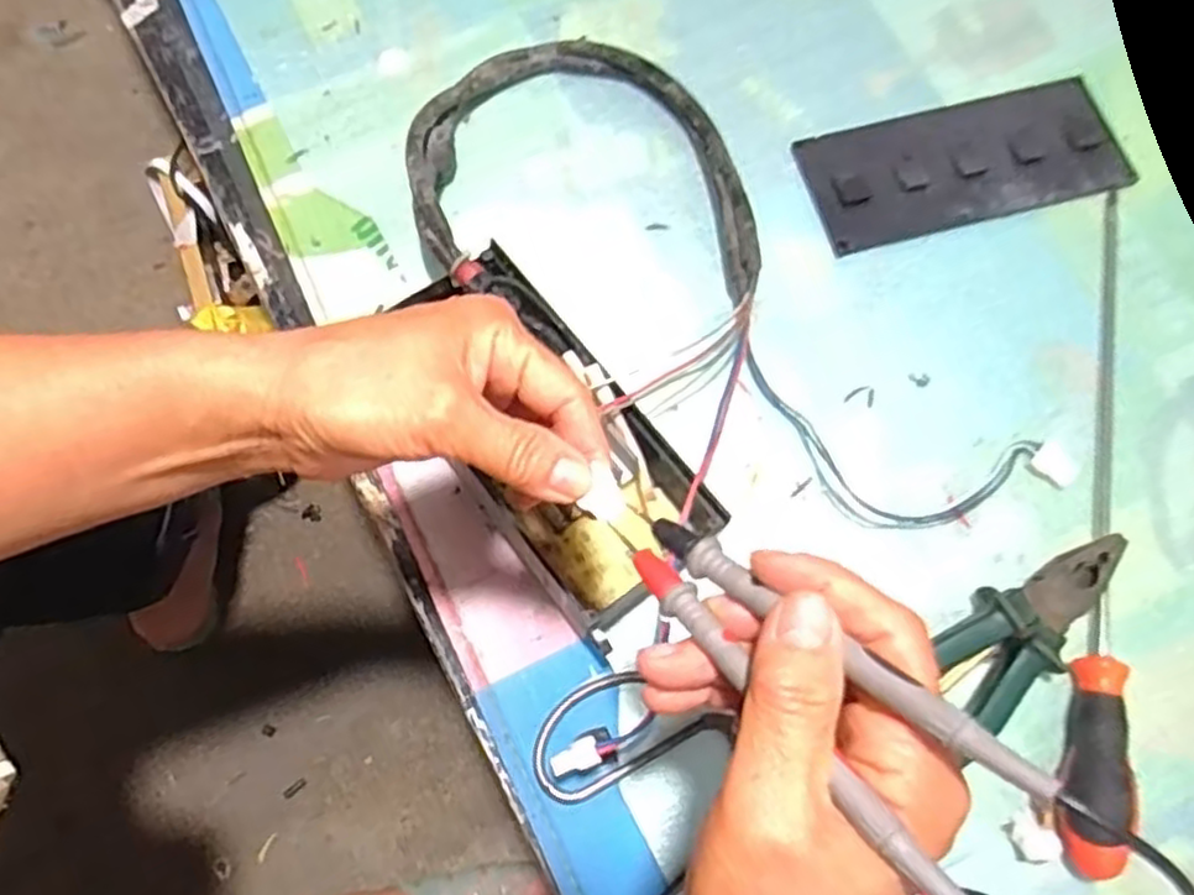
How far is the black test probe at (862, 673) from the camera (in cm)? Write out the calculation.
Edge pixels: (652, 523), (1056, 800)
Physical size ≈ 13.4 cm
Size in the image = √((1056 - 652)² + (800 - 523)²) = 490 px
Focal length ≈ 840 px
Distance from the camera = focal length × physical size / size in the image = 840 × 13.4 / 490 = 23.0 cm
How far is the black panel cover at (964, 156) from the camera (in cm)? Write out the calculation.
Edge pixels: (814, 204), (1113, 132)
Physical size ≈ 19.7 cm
Size in the image = √((1113 - 814)² + (204 - 132)²) = 308 px
Distance from the camera = focal length × physical size / size in the image = 840 × 19.7 / 308 = 53.7 cm
